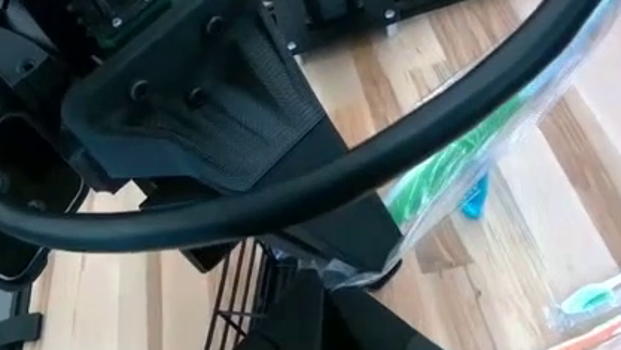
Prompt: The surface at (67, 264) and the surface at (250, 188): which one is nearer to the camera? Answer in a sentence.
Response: When the surface at (67, 264) and the surface at (250, 188) are compared by distance to the camera, the closer is the surface at (250, 188).

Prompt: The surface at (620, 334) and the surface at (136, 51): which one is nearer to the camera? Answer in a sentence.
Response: When the surface at (620, 334) and the surface at (136, 51) are compared by distance to the camera, the closer is the surface at (136, 51).

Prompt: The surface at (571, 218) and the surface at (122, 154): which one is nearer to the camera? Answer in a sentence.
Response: When the surface at (571, 218) and the surface at (122, 154) are compared by distance to the camera, the closer is the surface at (122, 154).

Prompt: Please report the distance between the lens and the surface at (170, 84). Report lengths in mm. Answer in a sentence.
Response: The estimated depth of the surface at (170, 84) from the camera is 118 millimeters.

